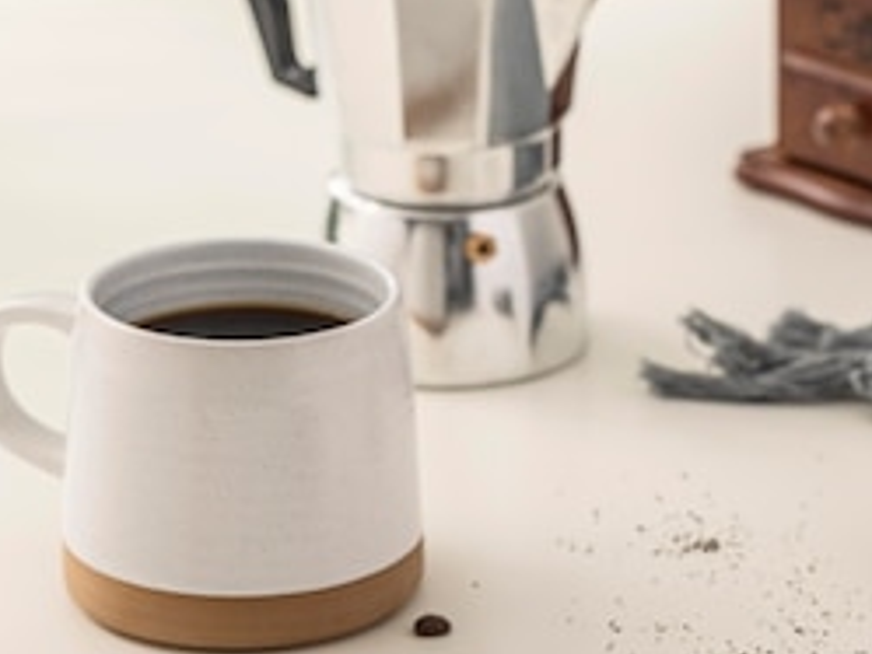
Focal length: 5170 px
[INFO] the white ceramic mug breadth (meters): 0.12
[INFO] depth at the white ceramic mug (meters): 1.40
